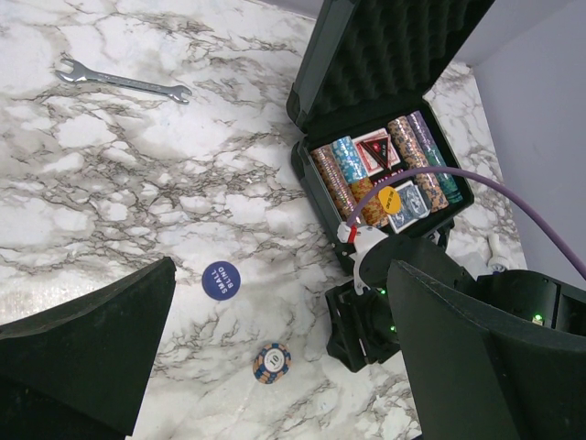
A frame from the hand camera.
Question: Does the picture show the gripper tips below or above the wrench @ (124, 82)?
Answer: below

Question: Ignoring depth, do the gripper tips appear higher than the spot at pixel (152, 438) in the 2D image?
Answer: yes

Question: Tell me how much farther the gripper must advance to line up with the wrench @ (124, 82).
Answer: about 33.4 centimetres

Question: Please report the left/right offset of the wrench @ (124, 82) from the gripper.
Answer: left 20.5 centimetres

